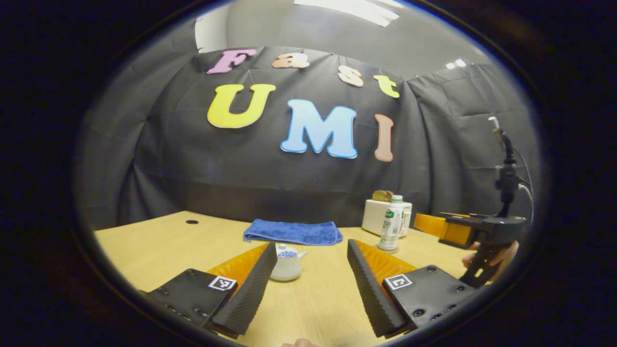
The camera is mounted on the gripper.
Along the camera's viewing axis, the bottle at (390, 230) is 16 inches out.
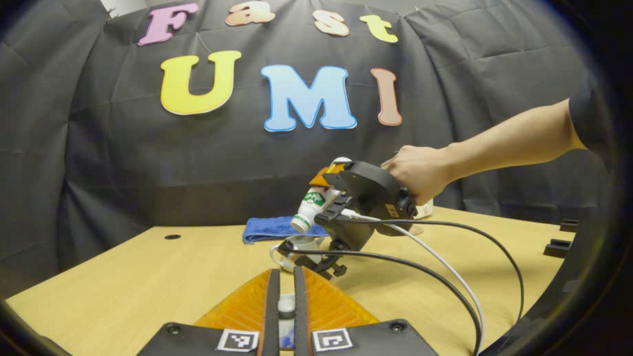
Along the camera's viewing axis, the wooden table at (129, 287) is 10 inches out.
